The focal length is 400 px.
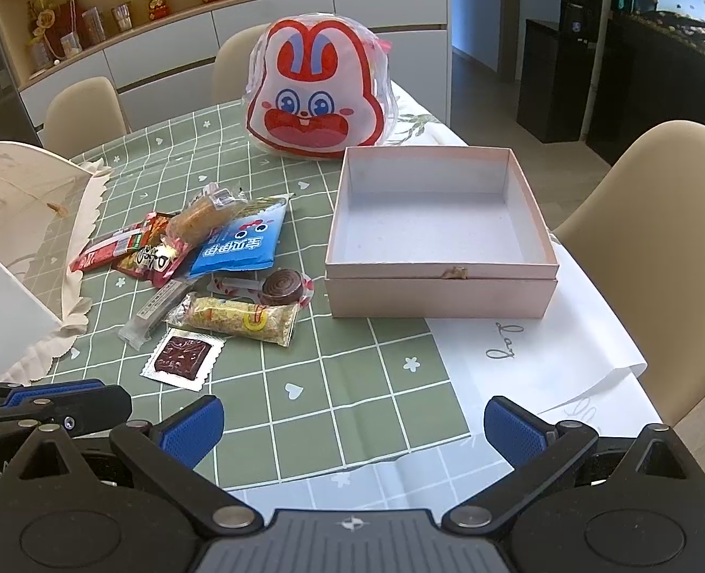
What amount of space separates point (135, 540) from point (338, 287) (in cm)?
30.4

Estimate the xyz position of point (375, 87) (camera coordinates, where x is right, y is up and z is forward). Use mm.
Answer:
(30, 265, 488)

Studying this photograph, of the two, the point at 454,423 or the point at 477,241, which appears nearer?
the point at 454,423

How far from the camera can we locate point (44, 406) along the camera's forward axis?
0.110m

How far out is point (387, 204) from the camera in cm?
48.5

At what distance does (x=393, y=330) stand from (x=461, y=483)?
14.9 centimetres

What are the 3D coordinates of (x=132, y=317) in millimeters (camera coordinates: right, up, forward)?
(-239, -32, 390)

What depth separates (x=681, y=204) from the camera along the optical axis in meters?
0.473

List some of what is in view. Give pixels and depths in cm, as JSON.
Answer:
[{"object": "white printed sheet", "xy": [536, 360], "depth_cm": 32.3}, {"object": "green checked tablecloth", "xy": [337, 387], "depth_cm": 32.4}]

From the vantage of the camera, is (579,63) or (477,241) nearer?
(477,241)

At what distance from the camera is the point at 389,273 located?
12.94 inches

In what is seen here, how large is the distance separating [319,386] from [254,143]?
0.464m

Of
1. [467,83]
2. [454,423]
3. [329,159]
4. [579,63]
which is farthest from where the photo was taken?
[467,83]

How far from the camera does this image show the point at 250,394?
1.067 ft

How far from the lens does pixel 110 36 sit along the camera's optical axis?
119.7 centimetres

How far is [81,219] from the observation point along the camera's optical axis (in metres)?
0.537

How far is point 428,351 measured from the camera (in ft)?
1.115

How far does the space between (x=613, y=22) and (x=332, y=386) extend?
237.8 centimetres
